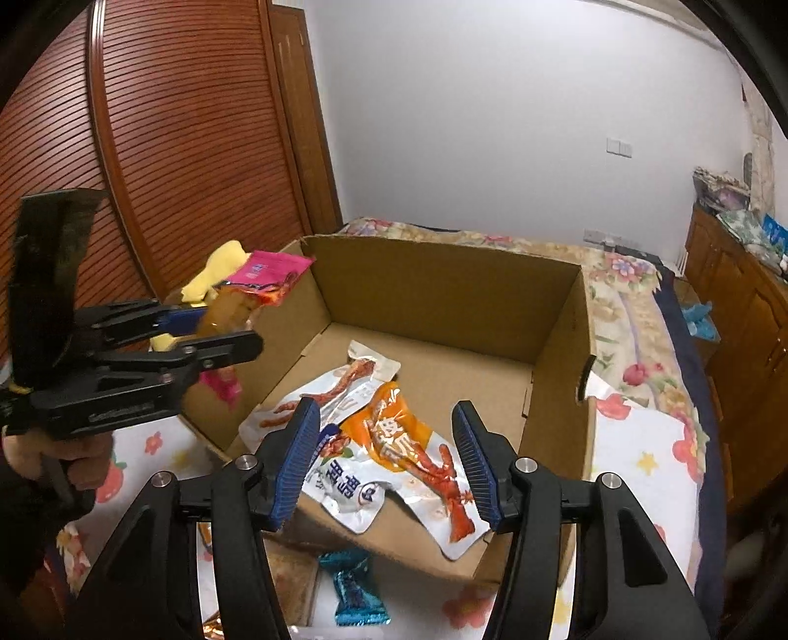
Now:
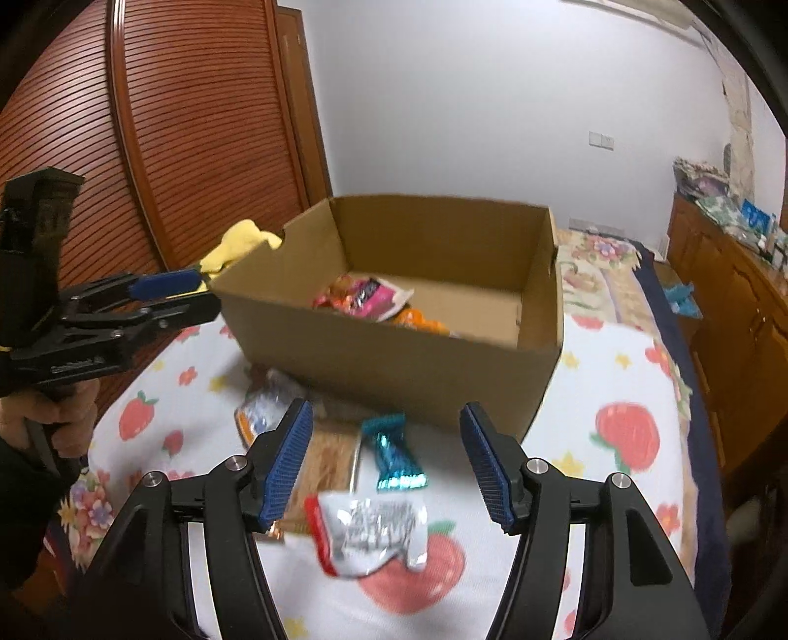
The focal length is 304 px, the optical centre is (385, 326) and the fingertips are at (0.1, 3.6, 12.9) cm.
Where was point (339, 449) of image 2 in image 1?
[294, 578]
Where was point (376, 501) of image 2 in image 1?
[332, 637]
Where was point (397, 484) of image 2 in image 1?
[356, 619]
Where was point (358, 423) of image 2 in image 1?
[315, 554]
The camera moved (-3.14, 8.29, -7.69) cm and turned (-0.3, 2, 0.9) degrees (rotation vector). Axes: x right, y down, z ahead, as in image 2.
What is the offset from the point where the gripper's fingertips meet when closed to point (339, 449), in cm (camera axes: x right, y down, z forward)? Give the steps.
Same point in image 1: (294, 578)
Lens distortion: too large to triangulate
Estimated depth ≈ 23.1 cm
Right of the camera ≈ -3.7 cm
Down from the camera ≈ 10.0 cm
From the fingertips = (right, down, depth) - fingertips = (-3.7, 10.0, 23.1) - (0.1, 3.6, 12.9) = (-3.8, 6.4, 10.2) cm
Between the fingers? no
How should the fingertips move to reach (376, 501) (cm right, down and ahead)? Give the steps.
Same point in image 1: (332, 637)
Lens distortion: too large to triangulate
Estimated depth ≈ 19.6 cm
Right of the camera ≈ -0.7 cm
Down from the camera ≈ 12.9 cm
From the fingertips = (right, down, depth) - fingertips = (-0.7, 12.9, 19.6) - (0.1, 3.6, 12.9) = (-0.8, 9.3, 6.7) cm
Between the fingers? no
